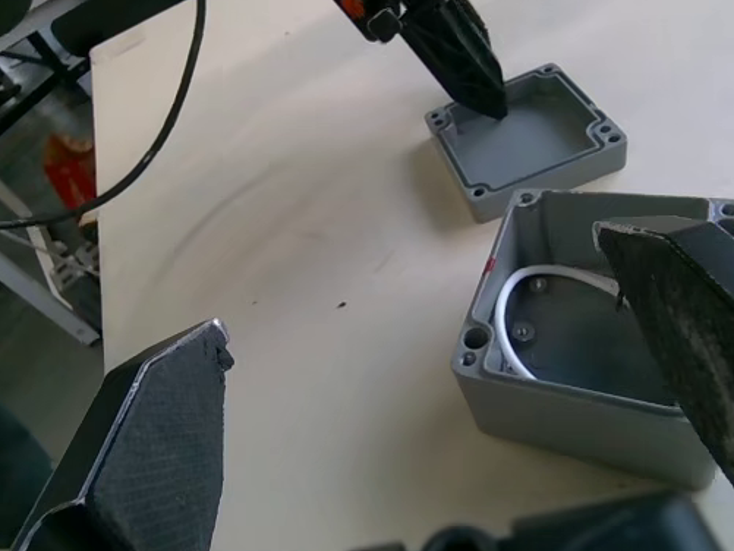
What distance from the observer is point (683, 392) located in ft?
0.273

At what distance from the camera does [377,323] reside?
0.235 m

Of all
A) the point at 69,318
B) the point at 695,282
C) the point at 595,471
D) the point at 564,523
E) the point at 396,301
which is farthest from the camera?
the point at 69,318

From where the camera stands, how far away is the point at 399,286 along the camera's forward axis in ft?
0.807

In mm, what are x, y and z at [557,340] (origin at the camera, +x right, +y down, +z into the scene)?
(67, 23, 202)

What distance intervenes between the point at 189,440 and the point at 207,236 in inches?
8.83

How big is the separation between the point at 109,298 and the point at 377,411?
0.157 m

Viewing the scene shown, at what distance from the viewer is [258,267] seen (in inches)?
10.80

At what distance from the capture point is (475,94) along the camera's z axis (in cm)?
28.8

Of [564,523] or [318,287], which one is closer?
[564,523]

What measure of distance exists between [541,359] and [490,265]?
0.040 meters

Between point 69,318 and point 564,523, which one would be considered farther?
point 69,318

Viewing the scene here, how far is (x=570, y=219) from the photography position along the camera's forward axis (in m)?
0.204

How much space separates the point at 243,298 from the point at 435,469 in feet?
0.396

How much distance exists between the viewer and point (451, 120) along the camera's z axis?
29.5 centimetres

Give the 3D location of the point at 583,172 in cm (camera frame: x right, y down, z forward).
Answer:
(9.7, -4.6, 25.8)

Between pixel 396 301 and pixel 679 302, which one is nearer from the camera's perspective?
pixel 679 302

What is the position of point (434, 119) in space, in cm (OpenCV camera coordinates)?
(3.5, -8.1, 29.7)

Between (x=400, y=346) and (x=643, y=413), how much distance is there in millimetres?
99

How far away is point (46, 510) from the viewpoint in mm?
63

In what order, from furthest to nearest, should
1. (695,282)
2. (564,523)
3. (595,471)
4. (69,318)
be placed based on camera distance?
(69,318) → (595,471) → (695,282) → (564,523)

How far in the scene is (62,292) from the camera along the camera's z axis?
1.254 metres

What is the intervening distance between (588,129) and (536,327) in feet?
0.362
